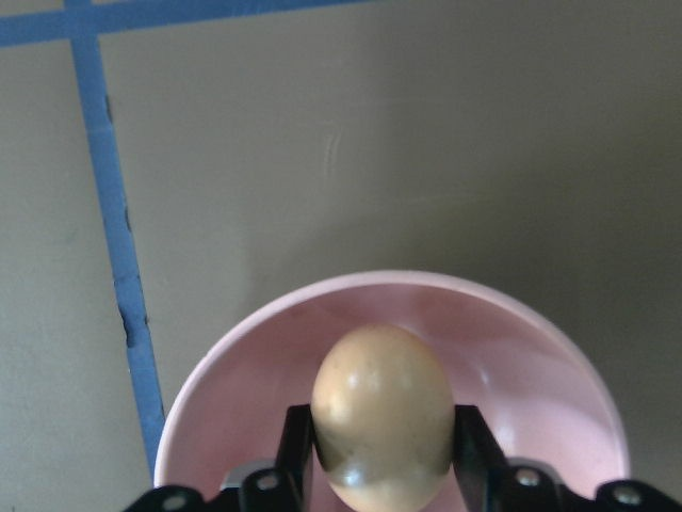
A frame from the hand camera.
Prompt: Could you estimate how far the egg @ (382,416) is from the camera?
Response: 13.6 cm

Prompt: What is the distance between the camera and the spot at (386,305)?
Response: 16.2 cm

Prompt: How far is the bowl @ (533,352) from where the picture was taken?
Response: 14.6 cm

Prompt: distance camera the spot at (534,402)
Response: 15.9 cm

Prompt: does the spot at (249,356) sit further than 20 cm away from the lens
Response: no

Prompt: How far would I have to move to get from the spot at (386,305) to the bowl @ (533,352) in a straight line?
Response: 4.7 cm

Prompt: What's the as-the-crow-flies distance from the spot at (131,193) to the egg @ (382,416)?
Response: 11.8 cm

